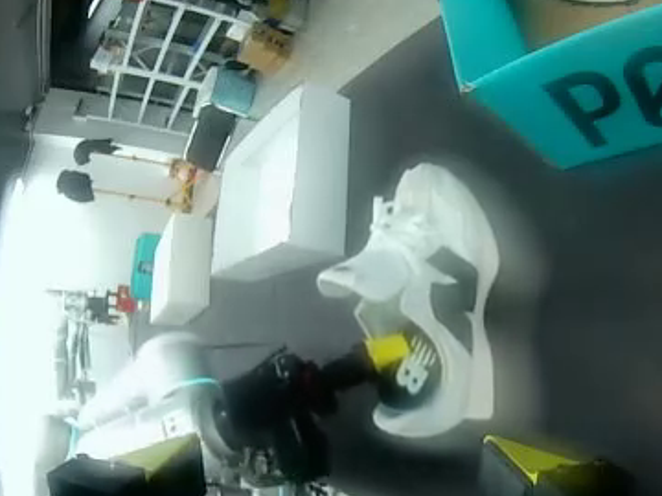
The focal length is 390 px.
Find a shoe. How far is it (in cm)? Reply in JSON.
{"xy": [422, 278], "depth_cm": 36.1}
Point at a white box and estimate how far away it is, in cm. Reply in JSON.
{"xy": [181, 287], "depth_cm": 115.7}
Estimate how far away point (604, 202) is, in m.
0.281
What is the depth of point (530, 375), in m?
0.333
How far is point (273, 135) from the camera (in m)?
0.723
